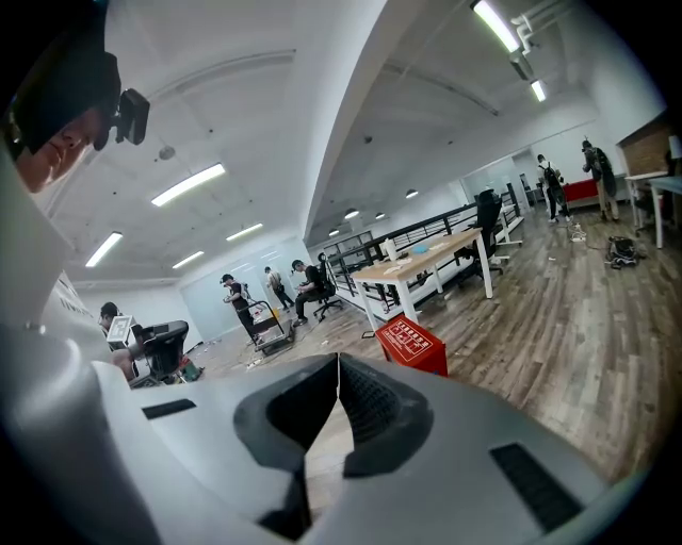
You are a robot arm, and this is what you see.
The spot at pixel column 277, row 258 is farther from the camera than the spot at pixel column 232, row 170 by 9.2 feet.
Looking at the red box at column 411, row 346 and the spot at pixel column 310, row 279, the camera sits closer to the red box at column 411, row 346.
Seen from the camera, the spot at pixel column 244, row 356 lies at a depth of 8.4 feet.
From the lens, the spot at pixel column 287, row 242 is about 18.5 feet away.
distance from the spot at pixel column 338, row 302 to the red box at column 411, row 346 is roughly 9.6 feet
